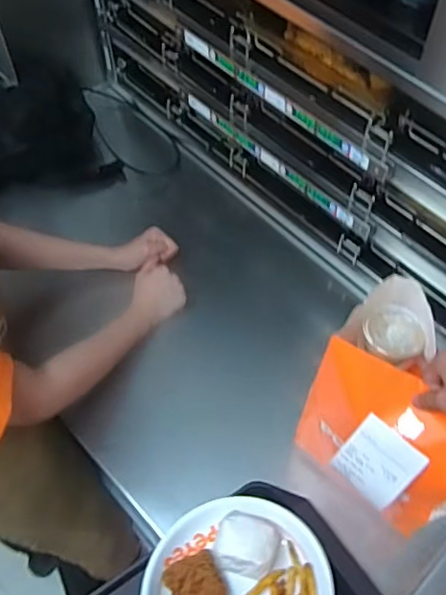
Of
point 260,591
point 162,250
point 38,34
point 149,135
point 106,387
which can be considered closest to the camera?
point 260,591

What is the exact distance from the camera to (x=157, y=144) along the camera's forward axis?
132.7cm

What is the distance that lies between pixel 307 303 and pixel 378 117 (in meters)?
0.42

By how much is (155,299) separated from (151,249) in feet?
0.33

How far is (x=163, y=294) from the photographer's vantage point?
2.968 feet

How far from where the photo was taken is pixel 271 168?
37.36 inches

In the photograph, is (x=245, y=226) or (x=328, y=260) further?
(x=245, y=226)

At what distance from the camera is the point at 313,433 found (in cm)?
72.0

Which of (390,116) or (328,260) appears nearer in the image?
(390,116)

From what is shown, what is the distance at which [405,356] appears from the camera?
63.9 centimetres

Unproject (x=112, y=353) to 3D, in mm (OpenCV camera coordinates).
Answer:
(-154, 79, 829)

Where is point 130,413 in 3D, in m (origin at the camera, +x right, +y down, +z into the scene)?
(-0.132, 0.168, 0.849)

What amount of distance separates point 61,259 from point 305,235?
1.347 feet

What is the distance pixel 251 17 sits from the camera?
2.806 feet

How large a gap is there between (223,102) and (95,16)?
374 mm

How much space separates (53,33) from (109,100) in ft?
0.57

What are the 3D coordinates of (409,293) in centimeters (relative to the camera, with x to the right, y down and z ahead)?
(21.9, -0.5, 66.0)

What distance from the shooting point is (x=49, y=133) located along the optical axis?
3.441 feet

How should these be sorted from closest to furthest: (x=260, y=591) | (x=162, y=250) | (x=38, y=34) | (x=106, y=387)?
(x=260, y=591), (x=106, y=387), (x=162, y=250), (x=38, y=34)

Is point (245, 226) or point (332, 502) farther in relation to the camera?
point (245, 226)

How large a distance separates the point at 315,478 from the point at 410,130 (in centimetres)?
50.5

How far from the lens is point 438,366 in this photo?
565 mm

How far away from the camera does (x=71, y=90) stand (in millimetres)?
1149
